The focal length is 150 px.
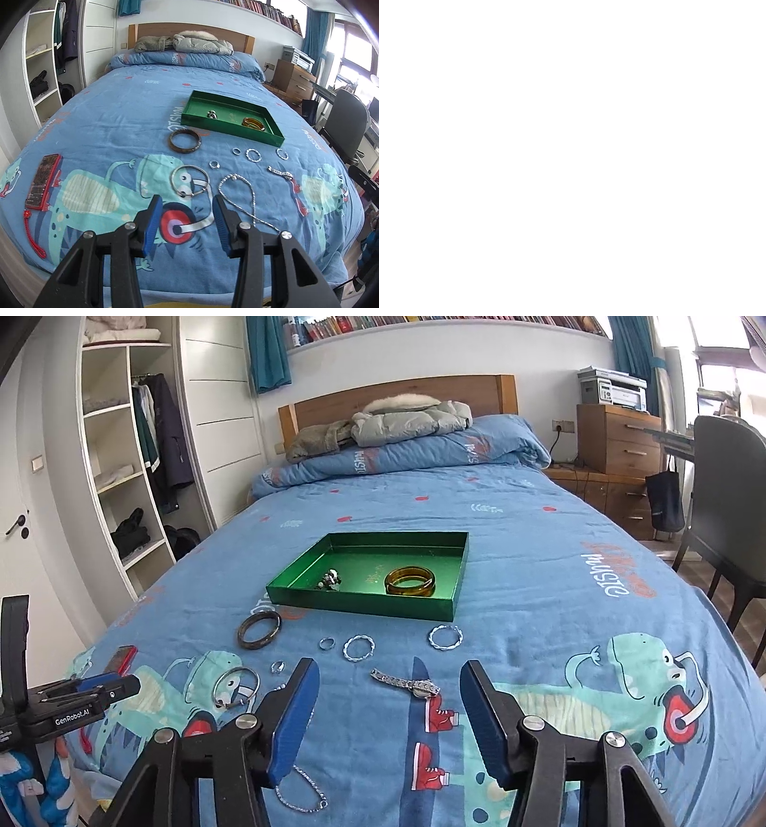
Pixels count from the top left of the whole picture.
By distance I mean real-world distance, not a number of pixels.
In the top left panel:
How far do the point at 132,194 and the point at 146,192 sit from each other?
2.5 cm

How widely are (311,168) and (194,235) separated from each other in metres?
0.39

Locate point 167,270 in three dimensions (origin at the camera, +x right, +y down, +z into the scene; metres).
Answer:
(-0.028, 0.155, 0.159)

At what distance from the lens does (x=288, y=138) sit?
0.42m

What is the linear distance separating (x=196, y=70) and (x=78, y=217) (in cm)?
120.7

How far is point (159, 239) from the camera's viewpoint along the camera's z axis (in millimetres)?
190

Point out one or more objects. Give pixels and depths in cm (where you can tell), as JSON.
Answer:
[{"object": "red phone", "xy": [42, 181]}, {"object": "green tray", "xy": [260, 139], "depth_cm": 36.5}, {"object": "silver hoop bangle", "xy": [191, 180]}, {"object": "chain necklace", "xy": [239, 194]}, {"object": "dark bangle", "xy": [185, 141]}, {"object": "amber bangle", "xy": [253, 123]}]

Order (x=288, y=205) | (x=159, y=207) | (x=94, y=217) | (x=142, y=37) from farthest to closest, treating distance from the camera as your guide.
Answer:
(x=142, y=37)
(x=288, y=205)
(x=94, y=217)
(x=159, y=207)

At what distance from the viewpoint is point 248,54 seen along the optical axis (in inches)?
50.83

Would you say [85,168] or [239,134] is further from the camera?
[239,134]

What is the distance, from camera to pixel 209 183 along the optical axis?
268 millimetres

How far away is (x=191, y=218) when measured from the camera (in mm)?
220

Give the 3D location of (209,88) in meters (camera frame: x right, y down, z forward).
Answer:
(0.108, -0.356, 0.661)

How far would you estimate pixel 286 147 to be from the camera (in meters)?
0.37

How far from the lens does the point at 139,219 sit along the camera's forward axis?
0.08 meters

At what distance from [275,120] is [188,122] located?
1.313 ft

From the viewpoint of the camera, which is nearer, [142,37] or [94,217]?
[94,217]

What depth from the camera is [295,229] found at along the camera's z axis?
0.20 metres
